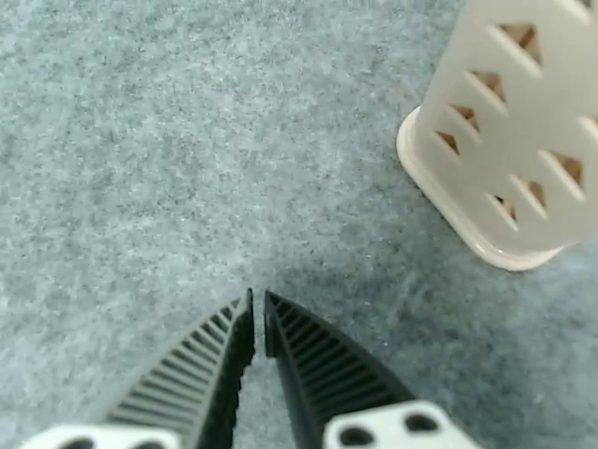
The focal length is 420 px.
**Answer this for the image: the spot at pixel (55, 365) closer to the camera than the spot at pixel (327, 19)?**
yes

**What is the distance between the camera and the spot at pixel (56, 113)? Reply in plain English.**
Its depth is about 7.2 in.

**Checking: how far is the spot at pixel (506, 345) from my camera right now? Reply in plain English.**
Its depth is about 6.4 in.

